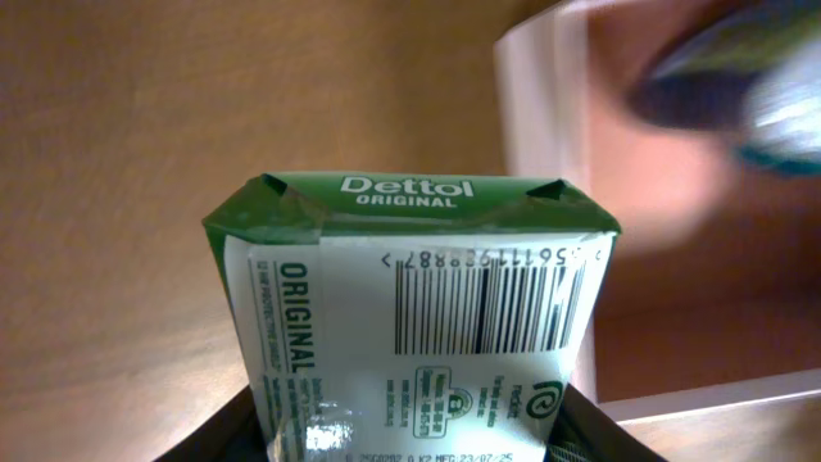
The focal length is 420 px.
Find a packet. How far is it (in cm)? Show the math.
Position in the image: (412, 281)
Opposite edges: (234, 317), (589, 317)
Size in the image = 589 - 234 = 355 px
Real size: about 4.8 cm
Depth = focal length * real size / size in the image = 420 * 4.8 / 355 = 5.7 cm
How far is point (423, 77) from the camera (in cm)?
23.8
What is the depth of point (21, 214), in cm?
25.4
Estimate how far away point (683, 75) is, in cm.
23.8
